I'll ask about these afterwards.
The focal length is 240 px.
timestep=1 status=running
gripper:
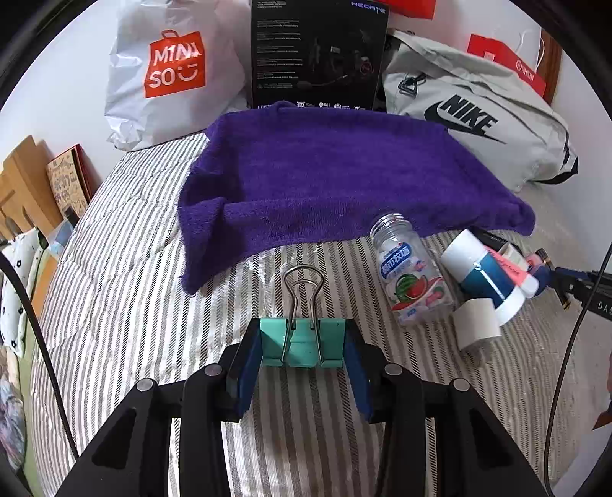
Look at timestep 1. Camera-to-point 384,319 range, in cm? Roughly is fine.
approximately 14 centimetres
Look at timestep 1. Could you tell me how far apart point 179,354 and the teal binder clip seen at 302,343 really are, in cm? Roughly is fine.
approximately 8 centimetres
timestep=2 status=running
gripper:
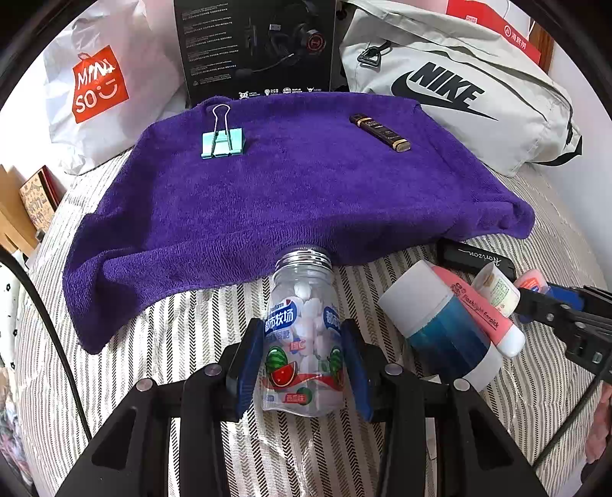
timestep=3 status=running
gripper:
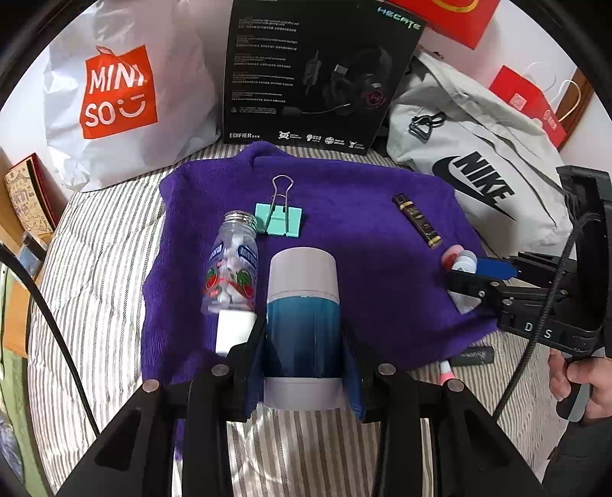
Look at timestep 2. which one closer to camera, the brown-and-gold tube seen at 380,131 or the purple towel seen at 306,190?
the purple towel
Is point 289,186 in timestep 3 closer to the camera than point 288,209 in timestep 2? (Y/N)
N
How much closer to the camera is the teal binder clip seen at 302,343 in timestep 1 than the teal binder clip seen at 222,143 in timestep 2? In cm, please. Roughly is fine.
9 centimetres
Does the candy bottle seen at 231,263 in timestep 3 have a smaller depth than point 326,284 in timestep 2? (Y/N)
N
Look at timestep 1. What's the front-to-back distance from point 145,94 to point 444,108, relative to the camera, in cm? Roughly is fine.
approximately 6 centimetres
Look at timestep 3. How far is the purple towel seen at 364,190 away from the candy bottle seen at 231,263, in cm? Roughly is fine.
approximately 18 centimetres
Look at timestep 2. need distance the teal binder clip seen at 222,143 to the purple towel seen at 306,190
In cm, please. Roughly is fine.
approximately 10 centimetres
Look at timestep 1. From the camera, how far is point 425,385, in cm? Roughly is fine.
approximately 7 centimetres
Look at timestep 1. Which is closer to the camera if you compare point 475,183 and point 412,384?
point 412,384
